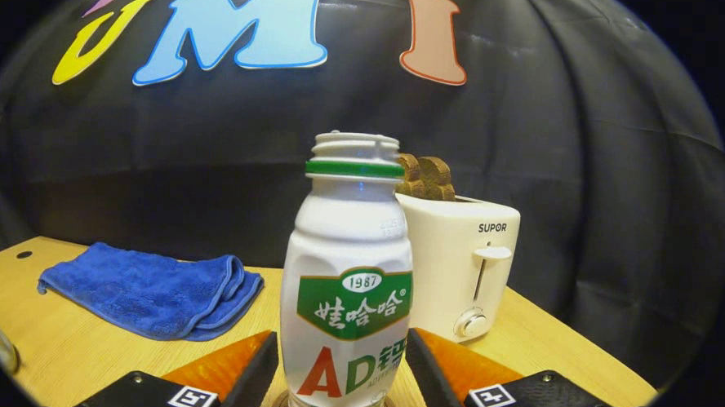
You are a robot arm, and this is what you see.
| the spot at pixel x=202, y=69 distance from lens | 31.7cm |
| distance to the spot at pixel x=122, y=194 minus distance to the spot at pixel x=360, y=312 | 24.0cm |
| the spot at pixel x=283, y=237 distance from lens | 40.6cm |
